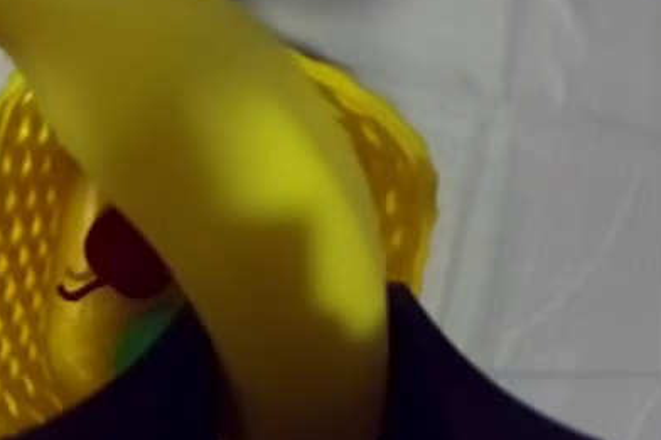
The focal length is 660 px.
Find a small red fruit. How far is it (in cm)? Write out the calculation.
Location: (128, 260)
Opposite edges: (85, 251), (164, 286)
Apparent size = √((164 - 85)² + (286 - 251)²) = 86 px
Real size ≈ 4.1 cm
Distance = focal length × real size / apparent size = 660 × 4.1 / 86 = 31.5 cm
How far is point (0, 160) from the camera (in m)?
0.215
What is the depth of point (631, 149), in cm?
39.8
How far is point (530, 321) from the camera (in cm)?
38.9
